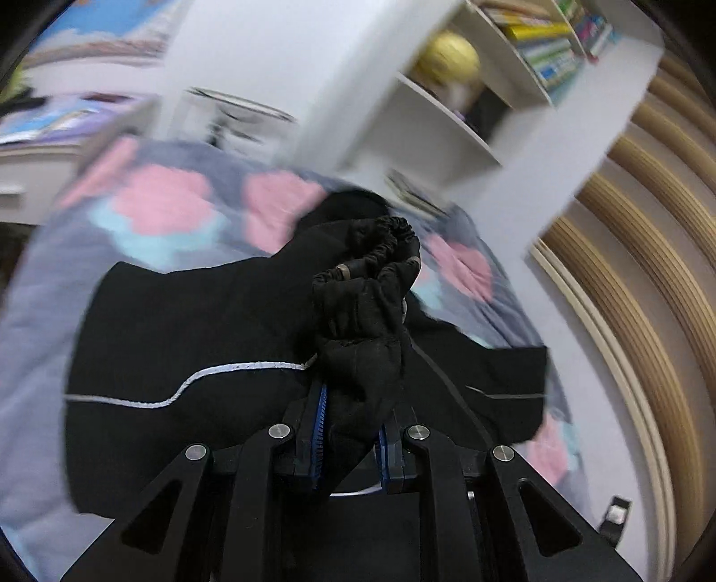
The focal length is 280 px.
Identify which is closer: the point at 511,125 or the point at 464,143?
the point at 511,125

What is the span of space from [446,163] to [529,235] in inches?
18.48

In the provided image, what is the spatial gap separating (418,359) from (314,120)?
2.161ft

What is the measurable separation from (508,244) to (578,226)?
0.28m

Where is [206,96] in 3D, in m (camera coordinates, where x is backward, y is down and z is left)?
(-0.505, -0.560, 0.390)

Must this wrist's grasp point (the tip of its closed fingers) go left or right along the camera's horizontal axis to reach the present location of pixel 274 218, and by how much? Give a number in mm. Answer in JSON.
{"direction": "left", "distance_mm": 154}

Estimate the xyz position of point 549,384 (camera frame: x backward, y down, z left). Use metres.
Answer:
(-0.619, 0.225, -0.559)

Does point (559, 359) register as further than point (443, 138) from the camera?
No

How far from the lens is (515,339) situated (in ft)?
2.31

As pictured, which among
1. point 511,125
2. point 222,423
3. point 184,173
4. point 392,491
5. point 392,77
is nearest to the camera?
point 392,491

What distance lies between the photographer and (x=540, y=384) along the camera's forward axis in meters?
0.48

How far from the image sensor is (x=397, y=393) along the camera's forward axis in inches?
3.49

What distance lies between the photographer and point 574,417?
22.95 inches

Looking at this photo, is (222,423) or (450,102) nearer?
(222,423)

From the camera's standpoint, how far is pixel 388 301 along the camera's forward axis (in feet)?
0.33

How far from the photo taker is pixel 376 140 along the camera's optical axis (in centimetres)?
85.9

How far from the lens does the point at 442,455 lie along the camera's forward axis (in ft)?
0.21

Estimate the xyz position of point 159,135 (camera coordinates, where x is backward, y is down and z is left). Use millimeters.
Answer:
(-538, -487, 556)

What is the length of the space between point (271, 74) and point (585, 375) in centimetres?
127.7

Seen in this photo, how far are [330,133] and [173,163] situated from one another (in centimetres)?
40.5

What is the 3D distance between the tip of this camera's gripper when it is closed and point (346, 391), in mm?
36

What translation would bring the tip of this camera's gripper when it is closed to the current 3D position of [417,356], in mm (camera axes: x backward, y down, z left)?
(-316, 50, -108)

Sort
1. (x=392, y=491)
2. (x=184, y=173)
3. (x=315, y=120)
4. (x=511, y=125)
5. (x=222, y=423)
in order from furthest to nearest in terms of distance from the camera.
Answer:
1. (x=511, y=125)
2. (x=315, y=120)
3. (x=184, y=173)
4. (x=222, y=423)
5. (x=392, y=491)

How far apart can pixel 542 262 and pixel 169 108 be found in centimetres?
118.9

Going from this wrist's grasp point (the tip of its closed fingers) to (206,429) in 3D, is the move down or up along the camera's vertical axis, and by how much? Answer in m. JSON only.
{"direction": "down", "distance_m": 0.031}

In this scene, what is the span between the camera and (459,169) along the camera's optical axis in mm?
1013

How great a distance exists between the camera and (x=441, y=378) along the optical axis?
0.44 meters
